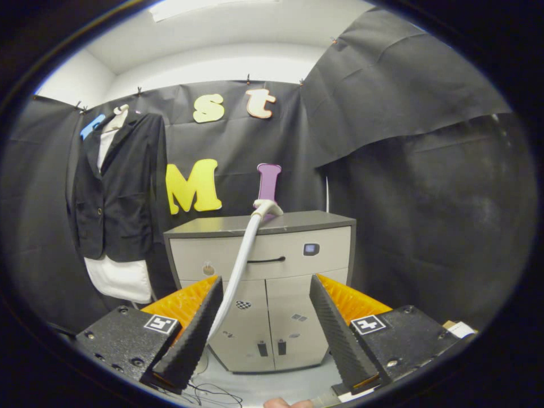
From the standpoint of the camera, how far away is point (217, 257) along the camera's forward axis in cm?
44.0

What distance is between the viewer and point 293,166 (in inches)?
41.46

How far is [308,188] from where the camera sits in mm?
1034

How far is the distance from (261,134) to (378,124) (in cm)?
69.5

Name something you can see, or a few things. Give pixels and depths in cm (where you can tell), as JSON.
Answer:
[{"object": "dark jacket", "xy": [117, 187], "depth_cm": 44.6}, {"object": "white shirt", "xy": [121, 278]}, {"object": "grey cabinet", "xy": [265, 249], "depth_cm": 45.4}]

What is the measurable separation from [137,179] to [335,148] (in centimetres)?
83.0

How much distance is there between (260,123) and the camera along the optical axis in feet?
3.333

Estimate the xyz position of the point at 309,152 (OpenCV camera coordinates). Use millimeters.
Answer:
(215, -342, 1009)

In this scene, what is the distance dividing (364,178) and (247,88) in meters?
1.005

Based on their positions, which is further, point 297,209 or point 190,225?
point 297,209

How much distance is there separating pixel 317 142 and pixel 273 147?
0.855 ft

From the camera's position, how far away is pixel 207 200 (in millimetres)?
955

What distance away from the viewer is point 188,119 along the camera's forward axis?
93.0 centimetres

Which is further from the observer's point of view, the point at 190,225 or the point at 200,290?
the point at 190,225

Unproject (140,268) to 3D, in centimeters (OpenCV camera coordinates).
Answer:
(-41.1, 23.2, 42.5)

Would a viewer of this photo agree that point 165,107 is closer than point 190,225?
No

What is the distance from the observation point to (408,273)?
465 millimetres

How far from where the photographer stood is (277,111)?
1.030 metres
